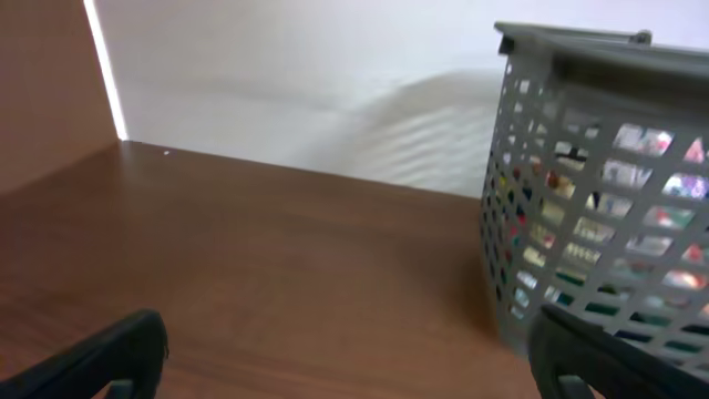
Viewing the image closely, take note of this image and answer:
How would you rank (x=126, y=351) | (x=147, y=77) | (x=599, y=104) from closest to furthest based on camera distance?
(x=126, y=351)
(x=599, y=104)
(x=147, y=77)

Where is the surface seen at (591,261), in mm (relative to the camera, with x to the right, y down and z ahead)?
(170, 44, 259)

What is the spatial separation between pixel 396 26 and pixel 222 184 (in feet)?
1.190

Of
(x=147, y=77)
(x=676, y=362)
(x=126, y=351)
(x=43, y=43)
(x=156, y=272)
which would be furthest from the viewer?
(x=147, y=77)

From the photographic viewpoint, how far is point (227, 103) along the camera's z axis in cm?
62.5

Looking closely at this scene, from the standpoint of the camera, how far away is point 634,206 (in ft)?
0.728

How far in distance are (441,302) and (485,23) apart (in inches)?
14.97

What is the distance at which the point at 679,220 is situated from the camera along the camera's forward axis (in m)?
0.220

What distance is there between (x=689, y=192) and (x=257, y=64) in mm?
558

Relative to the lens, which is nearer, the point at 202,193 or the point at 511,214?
the point at 511,214

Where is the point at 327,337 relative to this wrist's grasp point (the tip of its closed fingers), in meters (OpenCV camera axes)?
(-0.027, 0.099, 0.252)

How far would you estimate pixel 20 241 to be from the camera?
16.61 inches

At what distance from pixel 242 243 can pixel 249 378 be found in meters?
0.191

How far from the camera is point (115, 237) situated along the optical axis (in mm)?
445

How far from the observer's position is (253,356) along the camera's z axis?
0.322 metres

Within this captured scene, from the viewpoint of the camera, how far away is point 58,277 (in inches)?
14.91

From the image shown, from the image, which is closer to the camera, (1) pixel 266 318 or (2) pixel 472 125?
(1) pixel 266 318

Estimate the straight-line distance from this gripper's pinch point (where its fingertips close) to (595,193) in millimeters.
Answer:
212

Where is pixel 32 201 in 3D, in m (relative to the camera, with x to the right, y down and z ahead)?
(-0.450, 0.001, 0.495)

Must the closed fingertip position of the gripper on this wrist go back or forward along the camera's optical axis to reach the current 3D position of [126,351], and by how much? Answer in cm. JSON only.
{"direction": "back", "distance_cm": 1.7}

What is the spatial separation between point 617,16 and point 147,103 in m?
0.750

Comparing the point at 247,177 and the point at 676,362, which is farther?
the point at 247,177

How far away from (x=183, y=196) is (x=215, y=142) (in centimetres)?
16.2

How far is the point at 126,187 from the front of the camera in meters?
0.547

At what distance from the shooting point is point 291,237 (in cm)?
47.9

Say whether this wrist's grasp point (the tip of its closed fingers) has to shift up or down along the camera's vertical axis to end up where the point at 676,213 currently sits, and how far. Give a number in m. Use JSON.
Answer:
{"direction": "up", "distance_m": 0.026}

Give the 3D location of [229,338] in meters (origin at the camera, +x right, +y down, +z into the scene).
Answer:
(-0.118, 0.130, 0.336)
